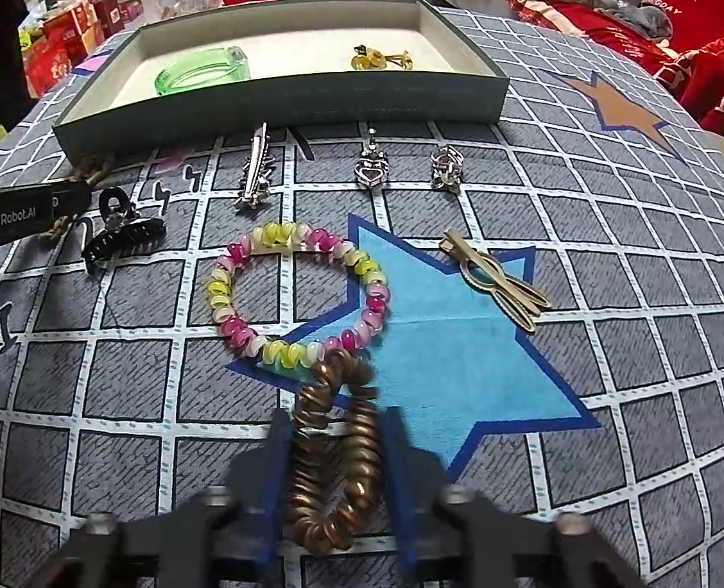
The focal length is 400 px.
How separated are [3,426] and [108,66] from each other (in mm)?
296

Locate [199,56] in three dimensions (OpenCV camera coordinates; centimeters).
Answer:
(-12.6, -19.7, 25.9)

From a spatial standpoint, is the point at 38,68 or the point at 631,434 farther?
the point at 38,68

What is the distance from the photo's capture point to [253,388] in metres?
0.132

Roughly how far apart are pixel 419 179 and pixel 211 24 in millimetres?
294

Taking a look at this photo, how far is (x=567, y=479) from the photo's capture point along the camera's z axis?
11.7cm

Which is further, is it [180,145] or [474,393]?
[180,145]

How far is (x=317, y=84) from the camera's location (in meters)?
0.199

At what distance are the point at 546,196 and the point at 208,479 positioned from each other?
0.690 ft

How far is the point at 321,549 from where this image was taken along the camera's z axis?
0.092 metres

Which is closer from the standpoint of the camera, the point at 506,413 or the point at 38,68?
the point at 506,413

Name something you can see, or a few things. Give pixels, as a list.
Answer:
- brown coiled hair tie [338,462]

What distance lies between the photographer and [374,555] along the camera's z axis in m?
0.103

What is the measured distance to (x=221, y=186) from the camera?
0.620 feet

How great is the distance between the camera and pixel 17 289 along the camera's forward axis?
0.150 meters

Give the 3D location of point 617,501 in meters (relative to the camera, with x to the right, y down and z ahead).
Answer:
(0.100, 0.076, 0.112)

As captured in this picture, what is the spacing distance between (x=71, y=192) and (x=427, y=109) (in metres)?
0.207

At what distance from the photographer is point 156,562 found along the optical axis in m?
0.057
